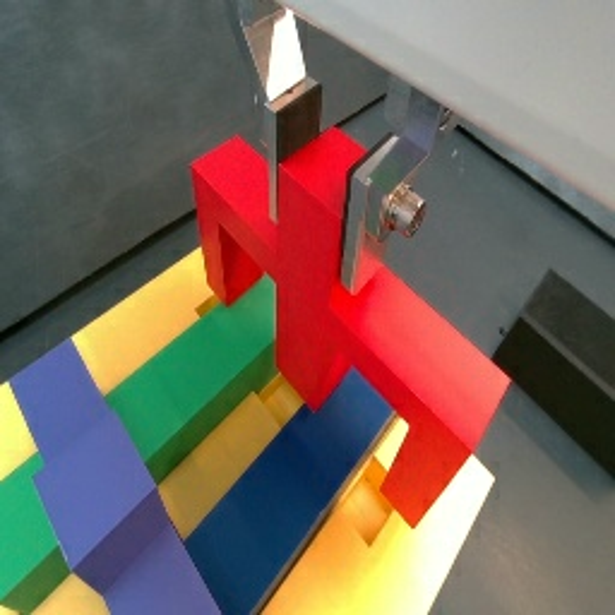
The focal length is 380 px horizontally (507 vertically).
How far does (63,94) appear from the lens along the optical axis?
0.31 meters

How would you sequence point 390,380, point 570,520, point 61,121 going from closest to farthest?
point 390,380
point 570,520
point 61,121

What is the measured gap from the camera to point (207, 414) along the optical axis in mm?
206

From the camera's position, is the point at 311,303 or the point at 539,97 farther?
the point at 311,303

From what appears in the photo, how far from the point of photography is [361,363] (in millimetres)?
150

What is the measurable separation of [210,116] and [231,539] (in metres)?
0.32

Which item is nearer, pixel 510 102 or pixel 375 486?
pixel 510 102

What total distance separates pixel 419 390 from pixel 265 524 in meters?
0.09

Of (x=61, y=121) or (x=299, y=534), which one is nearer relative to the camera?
(x=299, y=534)

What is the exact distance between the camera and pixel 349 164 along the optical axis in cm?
13.7

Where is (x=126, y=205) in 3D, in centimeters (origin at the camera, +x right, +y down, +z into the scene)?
(-15.8, -7.1, 33.9)

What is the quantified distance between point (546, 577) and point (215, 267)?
0.27m

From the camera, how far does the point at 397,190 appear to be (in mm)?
109

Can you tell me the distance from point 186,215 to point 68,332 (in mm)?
138

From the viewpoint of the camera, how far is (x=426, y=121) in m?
0.10

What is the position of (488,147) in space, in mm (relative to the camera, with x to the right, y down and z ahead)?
(251, -162, 497)

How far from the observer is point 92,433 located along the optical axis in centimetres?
13.6

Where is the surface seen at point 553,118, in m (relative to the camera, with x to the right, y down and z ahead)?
(0.041, -0.023, 0.060)

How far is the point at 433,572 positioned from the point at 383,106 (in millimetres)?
466

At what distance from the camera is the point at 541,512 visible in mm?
274

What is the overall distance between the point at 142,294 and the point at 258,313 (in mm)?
90

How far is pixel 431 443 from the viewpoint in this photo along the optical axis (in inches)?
5.34

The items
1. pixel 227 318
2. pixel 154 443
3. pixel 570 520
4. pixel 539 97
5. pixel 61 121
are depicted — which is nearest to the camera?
pixel 539 97
